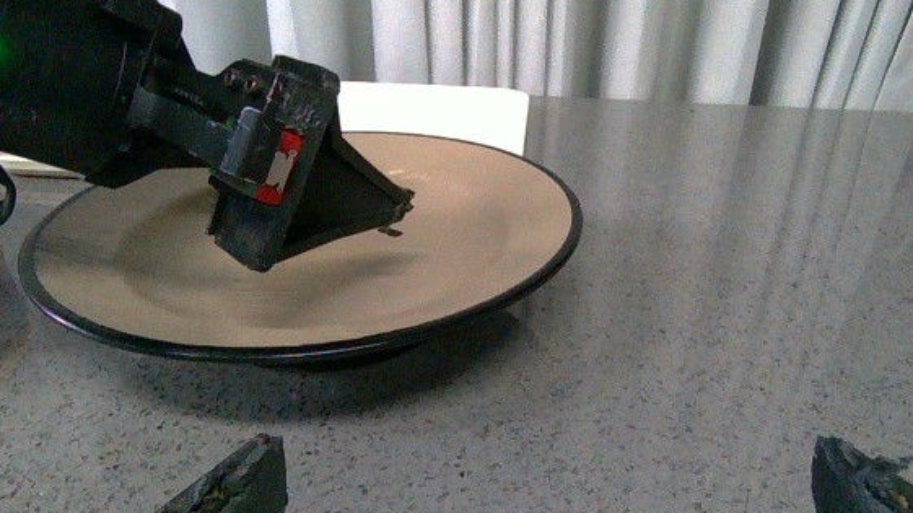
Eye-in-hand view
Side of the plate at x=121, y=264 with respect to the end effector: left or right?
left

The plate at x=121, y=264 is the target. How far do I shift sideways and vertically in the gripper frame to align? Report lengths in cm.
15.1 centimetres to the left / 4.2 centimetres down

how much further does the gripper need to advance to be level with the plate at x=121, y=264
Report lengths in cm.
roughly 15.2 centimetres

